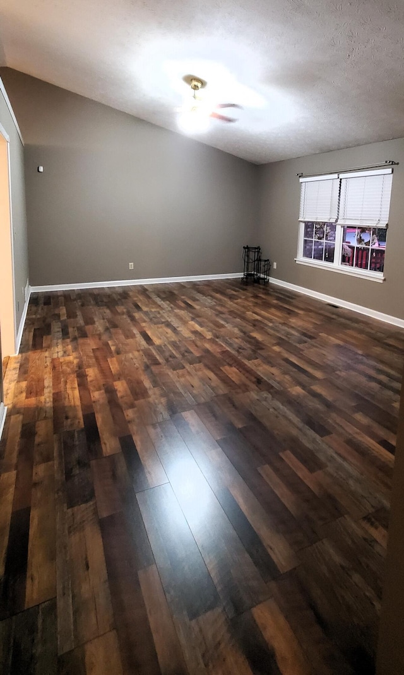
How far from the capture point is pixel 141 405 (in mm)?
2816

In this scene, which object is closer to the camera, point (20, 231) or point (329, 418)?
point (329, 418)

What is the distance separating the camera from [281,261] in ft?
23.6

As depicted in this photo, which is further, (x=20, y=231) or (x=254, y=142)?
(x=254, y=142)

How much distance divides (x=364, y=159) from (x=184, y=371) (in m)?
3.97

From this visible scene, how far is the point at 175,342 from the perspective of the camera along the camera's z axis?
414cm

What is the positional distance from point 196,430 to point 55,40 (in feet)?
15.0

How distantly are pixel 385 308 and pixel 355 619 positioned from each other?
4413 mm

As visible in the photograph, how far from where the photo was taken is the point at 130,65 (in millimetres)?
4375

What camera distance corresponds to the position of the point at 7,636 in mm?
1270

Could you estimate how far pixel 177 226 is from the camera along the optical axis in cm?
723

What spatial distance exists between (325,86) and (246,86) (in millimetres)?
905

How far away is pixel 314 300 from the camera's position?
6.16m

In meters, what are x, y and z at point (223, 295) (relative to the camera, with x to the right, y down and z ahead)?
(0.36, -0.71, 6.43)

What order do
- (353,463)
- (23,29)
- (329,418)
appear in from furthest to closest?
(23,29), (329,418), (353,463)

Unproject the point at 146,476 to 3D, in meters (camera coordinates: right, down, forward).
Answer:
(-0.30, 0.75, 2.06)

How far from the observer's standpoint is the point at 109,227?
22.0 feet

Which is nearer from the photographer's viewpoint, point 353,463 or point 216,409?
point 353,463

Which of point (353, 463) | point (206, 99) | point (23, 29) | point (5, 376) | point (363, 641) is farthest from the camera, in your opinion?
point (206, 99)

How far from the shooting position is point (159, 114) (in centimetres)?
598

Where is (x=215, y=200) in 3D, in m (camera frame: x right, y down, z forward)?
(0.26, -2.67, 7.44)

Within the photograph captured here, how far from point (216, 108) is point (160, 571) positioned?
16.5 ft

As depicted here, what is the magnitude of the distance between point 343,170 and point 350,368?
339cm
